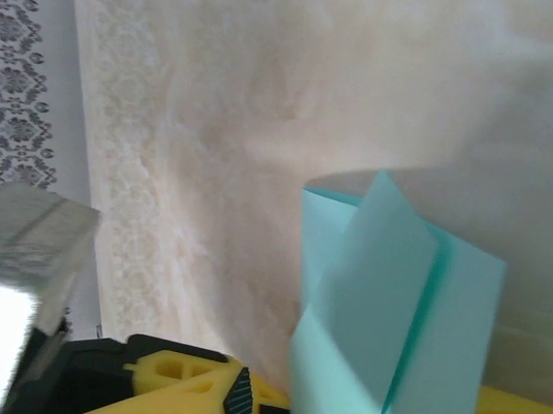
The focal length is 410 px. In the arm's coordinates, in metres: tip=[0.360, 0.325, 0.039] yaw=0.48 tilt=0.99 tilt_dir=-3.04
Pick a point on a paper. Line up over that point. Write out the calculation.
Paper: pixel (398, 274)
Spot straight below the gripper: (403, 356)
Error right in the picture ≈ 0.010 m
Error up in the picture ≈ 0.026 m
Picture right, in the arm's axes = (cos(yaw), sin(yaw)) = (cos(0.48), sin(0.48)) = (0.887, 0.462)
Picture up, in the arm's axes = (-sin(yaw), cos(yaw)) = (-0.462, 0.887)
Move = error right × picture right + error up × picture up = 0.010 × (0.887, 0.462) + 0.026 × (-0.462, 0.887) = (-0.003, 0.028) m
Goal = tip + move = (0.360, 0.325) + (-0.003, 0.028) = (0.357, 0.353) m
Distance to move = √((-0.003)² + 0.028²) = 0.028 m
Lined up before the move (within 0.02 m)? 0.028 ≥ 0.02, so no
